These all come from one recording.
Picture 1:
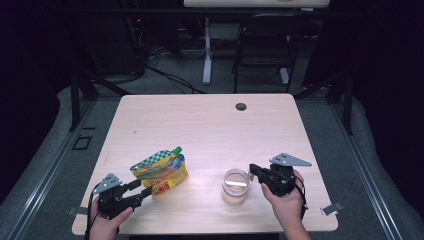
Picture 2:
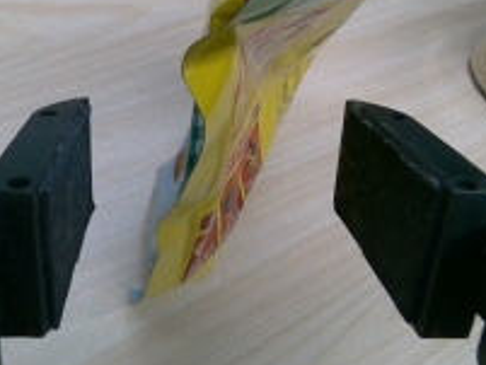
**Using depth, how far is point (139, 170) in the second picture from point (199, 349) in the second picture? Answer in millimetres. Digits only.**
66

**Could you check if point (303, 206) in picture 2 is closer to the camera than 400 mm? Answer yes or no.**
yes

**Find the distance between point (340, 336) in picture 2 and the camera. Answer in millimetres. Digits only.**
183

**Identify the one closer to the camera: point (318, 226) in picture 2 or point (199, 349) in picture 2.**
point (199, 349) in picture 2

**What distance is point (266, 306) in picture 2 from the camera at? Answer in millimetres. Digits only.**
179

